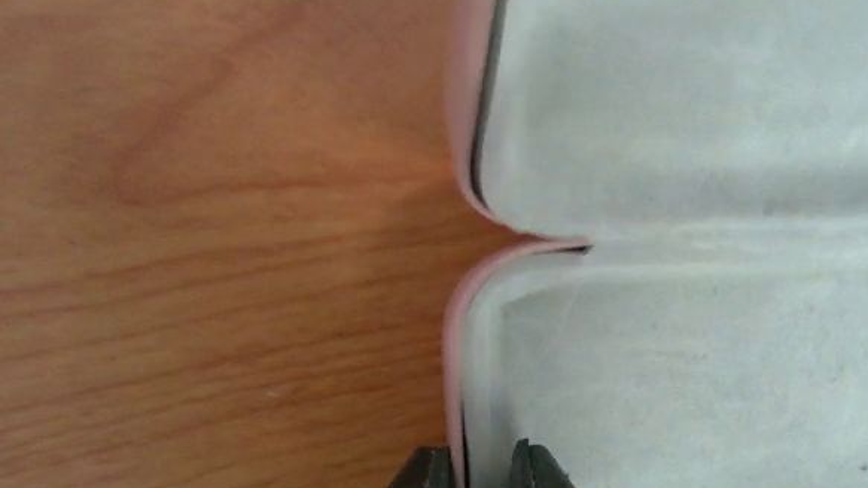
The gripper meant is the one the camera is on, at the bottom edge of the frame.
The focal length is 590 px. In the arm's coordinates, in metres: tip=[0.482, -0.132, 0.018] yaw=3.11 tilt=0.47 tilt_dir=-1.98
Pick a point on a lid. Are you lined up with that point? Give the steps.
Lid: at (693, 67)
Going straight down, the gripper lands at: (473, 470)
Error right in the image ~ 0.038 m
Error up in the image ~ 0.070 m
Image right, in the arm's axes = (cos(yaw), sin(yaw)) = (cos(3.11), sin(3.11)) = (-1.000, 0.032)
Image up, in the arm's axes = (-sin(yaw), cos(yaw)) = (-0.032, -1.000)
Move = error right * image right + error up * image up = 0.038 * (-1.000, 0.032) + 0.070 * (-0.032, -1.000) = (-0.040, -0.069) m
Goal = tip + move = (0.482, -0.132) + (-0.040, -0.069) = (0.442, -0.201) m
Distance to move = sqrt((-0.040)**2 + (-0.069)**2) = 0.080 m
Lined up (within 0.02 m)? 0.080 >= 0.02, so no
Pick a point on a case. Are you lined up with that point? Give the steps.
Case: at (703, 100)
Going straight down, the gripper lands at: (473, 470)
Error right in the image ~ 0.040 m
Error up in the image ~ 0.064 m
Image right, in the arm's axes = (cos(yaw), sin(yaw)) = (cos(3.11), sin(3.11)) = (-1.000, 0.032)
Image up, in the arm's axes = (-sin(yaw), cos(yaw)) = (-0.032, -1.000)
Move = error right * image right + error up * image up = 0.040 * (-1.000, 0.032) + 0.064 * (-0.032, -1.000) = (-0.042, -0.063) m
Goal = tip + move = (0.482, -0.132) + (-0.042, -0.063) = (0.440, -0.195) m
Distance to move = sqrt((-0.042)**2 + (-0.063)**2) = 0.076 m
Lined up (within 0.02 m)? 0.076 >= 0.02, so no
